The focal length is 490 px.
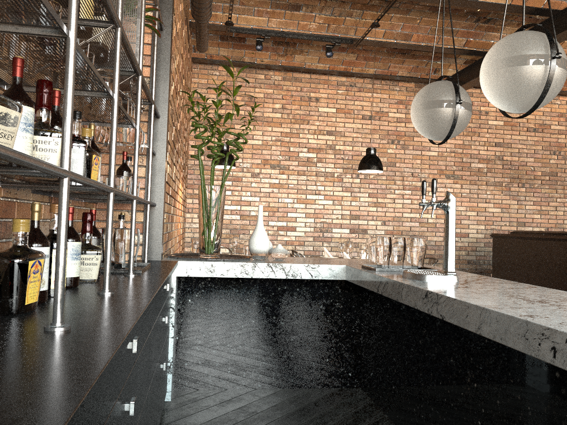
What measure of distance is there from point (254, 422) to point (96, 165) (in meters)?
1.78

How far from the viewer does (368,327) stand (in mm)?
3440

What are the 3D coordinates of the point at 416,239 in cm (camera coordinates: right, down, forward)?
(83, 17, 308)

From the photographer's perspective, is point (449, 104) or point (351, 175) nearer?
point (449, 104)

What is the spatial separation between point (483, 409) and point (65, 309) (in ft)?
5.46

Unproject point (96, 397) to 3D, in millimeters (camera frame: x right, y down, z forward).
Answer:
(-366, 363, 962)

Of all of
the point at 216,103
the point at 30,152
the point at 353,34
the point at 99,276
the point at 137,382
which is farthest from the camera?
the point at 353,34

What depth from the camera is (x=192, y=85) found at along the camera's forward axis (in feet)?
24.1

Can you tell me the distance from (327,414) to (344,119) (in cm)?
545

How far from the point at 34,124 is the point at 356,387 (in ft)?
9.75

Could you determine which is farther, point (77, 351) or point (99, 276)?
point (99, 276)

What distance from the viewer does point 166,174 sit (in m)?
3.45

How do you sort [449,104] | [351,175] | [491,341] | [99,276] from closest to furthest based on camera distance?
[491,341]
[99,276]
[449,104]
[351,175]

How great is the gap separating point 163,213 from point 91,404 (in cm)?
234

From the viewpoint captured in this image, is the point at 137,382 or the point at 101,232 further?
the point at 101,232

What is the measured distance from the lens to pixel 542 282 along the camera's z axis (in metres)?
5.67

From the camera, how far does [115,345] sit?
100cm

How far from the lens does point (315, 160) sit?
762cm

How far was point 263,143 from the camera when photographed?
7.49 m

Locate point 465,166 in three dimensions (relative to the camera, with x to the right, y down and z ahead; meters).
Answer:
(2.97, -0.75, 8.03)

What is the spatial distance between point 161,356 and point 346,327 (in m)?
1.45

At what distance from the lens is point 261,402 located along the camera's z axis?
318 centimetres

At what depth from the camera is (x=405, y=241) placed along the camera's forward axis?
3.13 meters
